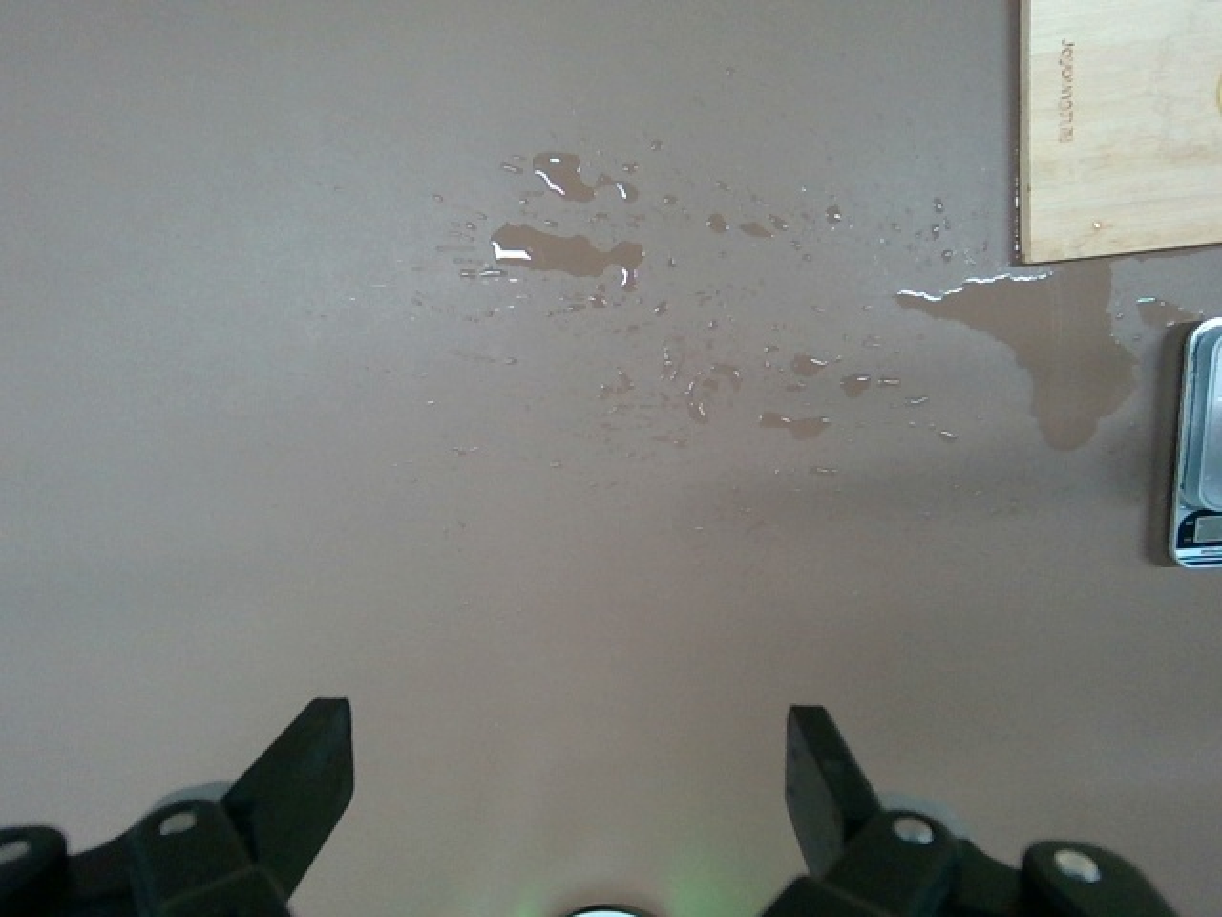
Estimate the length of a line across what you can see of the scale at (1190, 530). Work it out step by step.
Physical span ≈ 19.5 cm
Opposite edges: (1196, 327), (1196, 566)
Span in pixels = 566 − 327 = 239 px
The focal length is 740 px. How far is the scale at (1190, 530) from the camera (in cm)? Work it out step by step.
Distance from the camera = focal length × physical span / span in pixels = 740 × 19.5 / 239 = 60.4 cm
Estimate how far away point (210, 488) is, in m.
0.613
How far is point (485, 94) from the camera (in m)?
0.550
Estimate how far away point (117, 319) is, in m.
0.583
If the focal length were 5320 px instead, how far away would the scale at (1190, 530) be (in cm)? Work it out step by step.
Distance from the camera = focal length × physical span / span in pixels = 5320 × 19.5 / 239 = 434.1 cm
